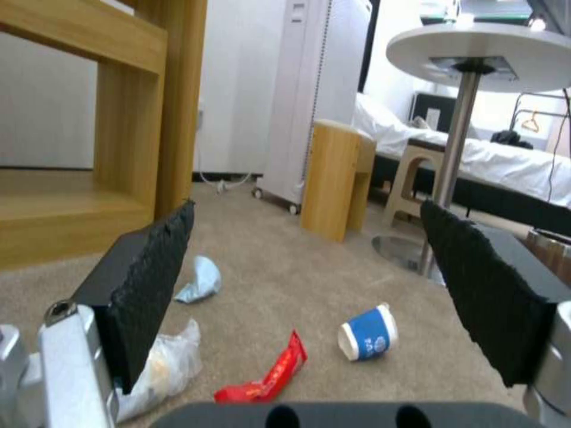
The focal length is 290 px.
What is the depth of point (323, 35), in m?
1.520
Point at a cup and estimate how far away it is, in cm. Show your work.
Position in the image: (368, 333)
Edge pixels: (341, 349), (395, 322)
Apparent span = sqrt((395 - 341)^2 + (349 - 322)^2) = 60 px
Actual span ≈ 13.5 cm
Depth = focal length * actual span / apparent span = 290 * 13.5 / 60 = 65.2 cm
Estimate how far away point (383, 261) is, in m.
1.327
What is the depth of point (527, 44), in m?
0.994
